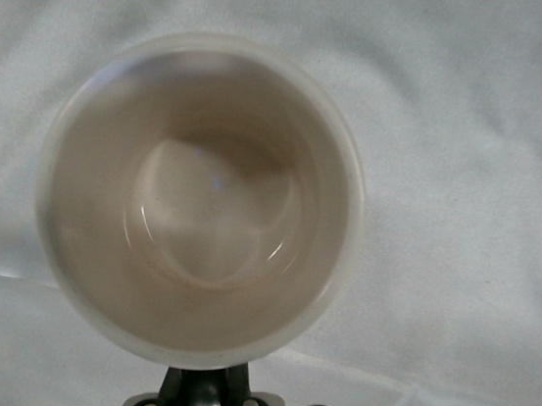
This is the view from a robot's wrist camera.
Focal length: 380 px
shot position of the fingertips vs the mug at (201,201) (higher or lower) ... Lower.
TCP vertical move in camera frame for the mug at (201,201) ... Up.
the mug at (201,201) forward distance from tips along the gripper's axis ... 1.1 inches.
